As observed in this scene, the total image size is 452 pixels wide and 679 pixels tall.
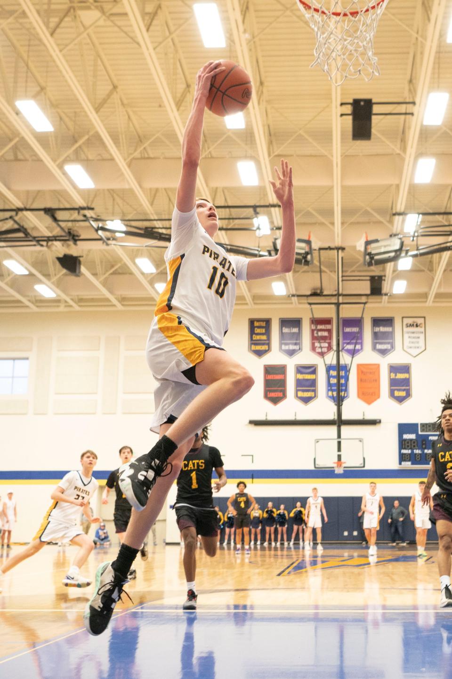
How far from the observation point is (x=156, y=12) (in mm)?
12641

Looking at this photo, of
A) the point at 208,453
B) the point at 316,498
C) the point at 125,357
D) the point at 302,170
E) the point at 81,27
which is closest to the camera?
the point at 208,453

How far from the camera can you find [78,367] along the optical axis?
26188 millimetres

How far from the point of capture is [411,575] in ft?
36.8

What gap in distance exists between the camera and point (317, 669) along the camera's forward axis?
391cm

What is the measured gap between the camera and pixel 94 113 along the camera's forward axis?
14375 millimetres

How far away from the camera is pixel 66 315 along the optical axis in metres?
27.0

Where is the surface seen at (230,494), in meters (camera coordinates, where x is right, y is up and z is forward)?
(0.14, -5.45, 24.23)

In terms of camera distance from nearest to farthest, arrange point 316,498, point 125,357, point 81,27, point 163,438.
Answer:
point 163,438
point 81,27
point 316,498
point 125,357

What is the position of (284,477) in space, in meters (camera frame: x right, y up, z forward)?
(2.05, -4.87, 24.38)

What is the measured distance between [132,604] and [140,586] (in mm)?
2259

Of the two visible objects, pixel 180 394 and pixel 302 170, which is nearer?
pixel 180 394

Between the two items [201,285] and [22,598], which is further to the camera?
[22,598]

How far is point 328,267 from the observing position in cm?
2473

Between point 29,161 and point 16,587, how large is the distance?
11369 millimetres

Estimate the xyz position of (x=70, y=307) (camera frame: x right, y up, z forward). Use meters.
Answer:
(-6.07, 1.27, 27.02)

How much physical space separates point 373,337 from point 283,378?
3.66 m

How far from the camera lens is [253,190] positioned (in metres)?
20.0

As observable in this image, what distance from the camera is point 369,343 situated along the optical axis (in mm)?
25297

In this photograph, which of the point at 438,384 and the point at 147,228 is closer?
the point at 147,228

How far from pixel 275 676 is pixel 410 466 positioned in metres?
21.3

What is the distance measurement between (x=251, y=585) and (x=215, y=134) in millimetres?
11609

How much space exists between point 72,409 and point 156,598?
18.8m
